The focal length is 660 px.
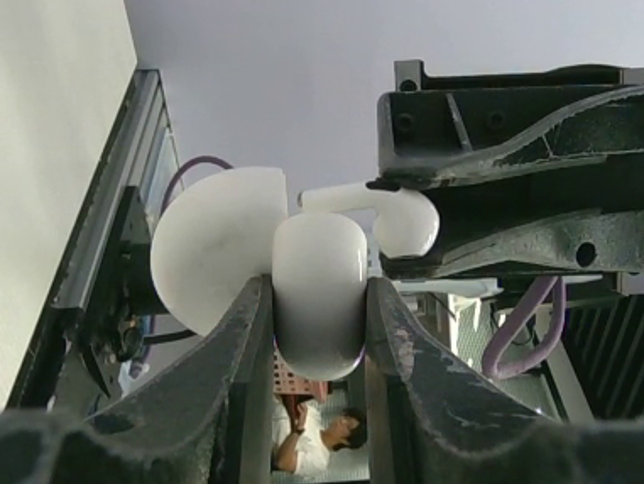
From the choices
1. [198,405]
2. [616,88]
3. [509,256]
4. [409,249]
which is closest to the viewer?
[198,405]

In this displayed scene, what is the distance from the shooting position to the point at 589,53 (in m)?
0.78

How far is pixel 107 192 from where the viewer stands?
56.9 cm

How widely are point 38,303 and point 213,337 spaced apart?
0.36m

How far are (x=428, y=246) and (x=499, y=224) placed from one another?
0.04m

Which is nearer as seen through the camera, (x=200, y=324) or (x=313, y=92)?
(x=200, y=324)

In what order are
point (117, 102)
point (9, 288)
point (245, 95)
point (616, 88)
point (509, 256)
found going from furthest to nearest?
point (245, 95) > point (117, 102) > point (9, 288) > point (616, 88) > point (509, 256)

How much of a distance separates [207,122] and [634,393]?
337.4 cm

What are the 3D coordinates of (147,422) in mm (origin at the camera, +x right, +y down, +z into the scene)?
(-19, 20, 74)

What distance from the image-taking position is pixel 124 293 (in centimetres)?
55.3

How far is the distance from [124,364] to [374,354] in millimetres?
498

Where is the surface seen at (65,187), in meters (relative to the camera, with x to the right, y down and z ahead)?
(-0.188, -0.040, 0.481)

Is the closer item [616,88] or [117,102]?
[616,88]

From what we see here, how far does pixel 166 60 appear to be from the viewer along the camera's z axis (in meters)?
0.77

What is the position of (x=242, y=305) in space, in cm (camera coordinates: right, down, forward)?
(-1.5, 1.1, 12.2)

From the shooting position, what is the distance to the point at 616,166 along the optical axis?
0.22m

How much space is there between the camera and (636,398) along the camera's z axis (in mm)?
3496

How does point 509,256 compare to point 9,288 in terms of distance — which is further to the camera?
point 9,288

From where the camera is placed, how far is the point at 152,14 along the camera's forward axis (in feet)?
2.39

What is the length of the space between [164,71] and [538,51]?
45.0 cm

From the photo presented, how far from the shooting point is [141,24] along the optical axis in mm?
734

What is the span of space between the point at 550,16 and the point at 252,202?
2.353ft

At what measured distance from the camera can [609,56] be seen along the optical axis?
78.9 cm
